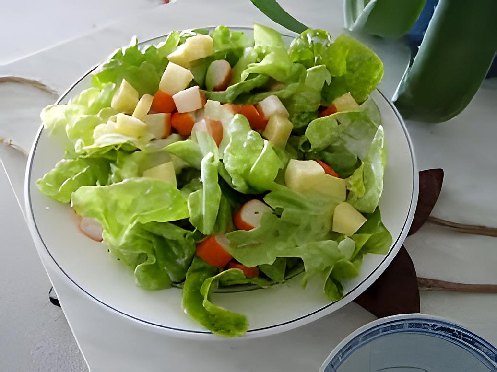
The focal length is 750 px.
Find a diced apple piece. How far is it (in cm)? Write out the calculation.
Position in the image: (314, 180)
Opposite edges: (286, 168), (346, 193)
Apparent size = √((346 - 286)² + (193 - 168)²) = 65 px
Physical size ≈ 4.2 cm
Depth = focal length · physical size / apparent size = 750 · 4.2 / 65 = 48.5 cm
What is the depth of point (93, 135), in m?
0.52
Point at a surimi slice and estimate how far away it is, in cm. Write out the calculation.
Position in the image: (250, 215)
Opposite edges: (234, 226), (264, 203)
Apparent size = √((264 - 234)² + (226 - 203)²) = 38 px
Physical size ≈ 2.4 cm
Depth = focal length · physical size / apparent size = 750 · 2.4 / 38 = 47.4 cm
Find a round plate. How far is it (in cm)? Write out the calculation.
Position in the image: (168, 302)
Opposite edges: (40, 248), (406, 233)
Apparent size = √((406 - 40)² + (248 - 233)²) = 366 px
Physical size ≈ 23.1 cm
Depth = focal length · physical size / apparent size = 750 · 23.1 / 366 = 47.3 cm
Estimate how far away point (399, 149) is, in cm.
51.3
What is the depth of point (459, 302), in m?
0.50
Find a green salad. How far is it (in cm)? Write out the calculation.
Position in the image: (229, 163)
Opposite edges: (57, 163), (383, 163)
Apparent size = 383 - 57 = 326 px
Physical size ≈ 21.8 cm
Depth = focal length · physical size / apparent size = 750 · 21.8 / 326 = 50.2 cm
